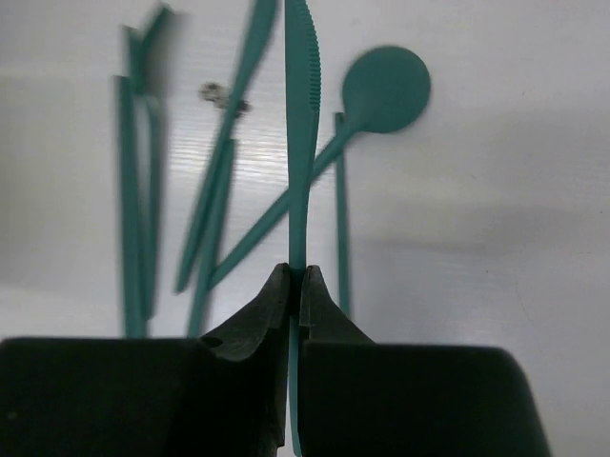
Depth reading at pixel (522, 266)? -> 0.19m
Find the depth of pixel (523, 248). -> 0.18m
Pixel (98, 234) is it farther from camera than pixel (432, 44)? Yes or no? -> Yes
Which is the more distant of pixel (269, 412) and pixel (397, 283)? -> Pixel (397, 283)
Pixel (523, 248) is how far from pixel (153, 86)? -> 0.21m
